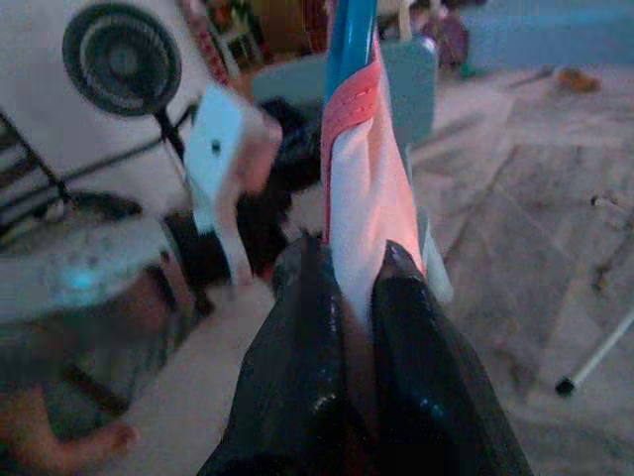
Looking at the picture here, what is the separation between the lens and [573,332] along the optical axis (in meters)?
0.865

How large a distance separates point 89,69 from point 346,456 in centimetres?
112.3

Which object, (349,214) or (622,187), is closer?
(349,214)

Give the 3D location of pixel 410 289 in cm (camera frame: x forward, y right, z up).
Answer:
(6.8, 1.6, -1.0)

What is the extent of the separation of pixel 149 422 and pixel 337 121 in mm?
1103

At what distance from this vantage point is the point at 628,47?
0.285 meters

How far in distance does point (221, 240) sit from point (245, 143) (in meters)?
0.061

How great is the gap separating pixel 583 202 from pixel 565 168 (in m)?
0.163

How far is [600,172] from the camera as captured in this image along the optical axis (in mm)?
1147

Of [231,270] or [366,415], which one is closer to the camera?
[366,415]

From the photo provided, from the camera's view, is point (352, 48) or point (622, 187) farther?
point (622, 187)

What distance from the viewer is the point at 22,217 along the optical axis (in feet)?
2.829

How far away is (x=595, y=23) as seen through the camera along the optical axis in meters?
0.284

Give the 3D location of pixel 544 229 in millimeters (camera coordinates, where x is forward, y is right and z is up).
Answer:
(1060, 610, 9)

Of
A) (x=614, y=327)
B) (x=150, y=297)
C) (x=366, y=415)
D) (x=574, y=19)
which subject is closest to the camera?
(x=366, y=415)

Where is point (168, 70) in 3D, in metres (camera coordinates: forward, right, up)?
(0.967, -0.357, 0.393)

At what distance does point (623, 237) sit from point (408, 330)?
1.183m

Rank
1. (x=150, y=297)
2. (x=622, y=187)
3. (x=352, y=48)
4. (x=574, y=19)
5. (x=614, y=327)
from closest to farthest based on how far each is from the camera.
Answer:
(x=352, y=48) < (x=150, y=297) < (x=574, y=19) < (x=614, y=327) < (x=622, y=187)

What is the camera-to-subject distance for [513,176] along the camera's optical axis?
1239mm

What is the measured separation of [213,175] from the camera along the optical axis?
185 millimetres

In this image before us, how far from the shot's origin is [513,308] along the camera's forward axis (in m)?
0.933

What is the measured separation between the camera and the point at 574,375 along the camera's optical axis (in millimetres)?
786

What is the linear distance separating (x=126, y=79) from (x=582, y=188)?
1259mm
